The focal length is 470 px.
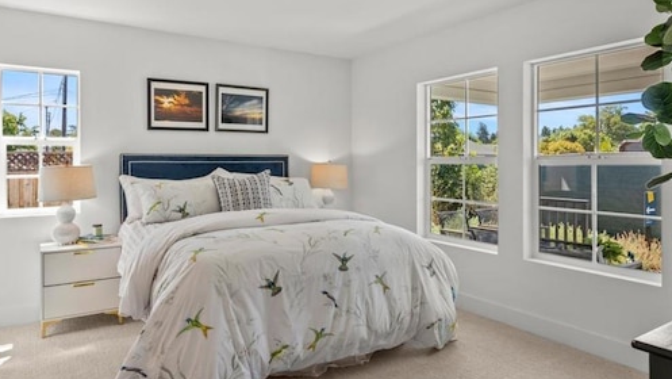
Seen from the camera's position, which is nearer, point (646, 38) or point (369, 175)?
point (646, 38)

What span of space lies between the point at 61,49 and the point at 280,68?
2.04 metres

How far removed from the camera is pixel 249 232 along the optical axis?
9.02 feet

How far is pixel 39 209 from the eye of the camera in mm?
3573

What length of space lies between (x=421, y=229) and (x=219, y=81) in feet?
7.86

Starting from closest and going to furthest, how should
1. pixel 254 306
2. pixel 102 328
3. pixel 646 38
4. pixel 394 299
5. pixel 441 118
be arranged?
pixel 646 38, pixel 254 306, pixel 394 299, pixel 102 328, pixel 441 118

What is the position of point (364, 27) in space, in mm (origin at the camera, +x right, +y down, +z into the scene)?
(246, -1427, 4089)

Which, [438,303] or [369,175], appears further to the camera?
[369,175]

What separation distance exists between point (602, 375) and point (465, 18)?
2.71 m

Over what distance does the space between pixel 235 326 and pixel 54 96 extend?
8.76ft

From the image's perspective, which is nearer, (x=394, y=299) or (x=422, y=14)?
(x=394, y=299)

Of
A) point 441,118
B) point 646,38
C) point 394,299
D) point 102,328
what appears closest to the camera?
point 646,38

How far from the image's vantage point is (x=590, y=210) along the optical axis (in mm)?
3345

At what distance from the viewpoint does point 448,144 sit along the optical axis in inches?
172

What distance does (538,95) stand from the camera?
3603 millimetres

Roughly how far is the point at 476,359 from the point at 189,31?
11.4 ft

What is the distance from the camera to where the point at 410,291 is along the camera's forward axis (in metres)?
2.97

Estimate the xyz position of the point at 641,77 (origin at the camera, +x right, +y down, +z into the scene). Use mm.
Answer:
(1932, -712, 3076)

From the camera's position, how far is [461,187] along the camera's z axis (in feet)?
13.9

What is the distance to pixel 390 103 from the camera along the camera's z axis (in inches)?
187

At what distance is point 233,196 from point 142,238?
75 cm

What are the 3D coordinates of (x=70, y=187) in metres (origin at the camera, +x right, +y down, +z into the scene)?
(-1.93, -0.01, 3.26)

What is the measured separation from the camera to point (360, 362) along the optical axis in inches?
113
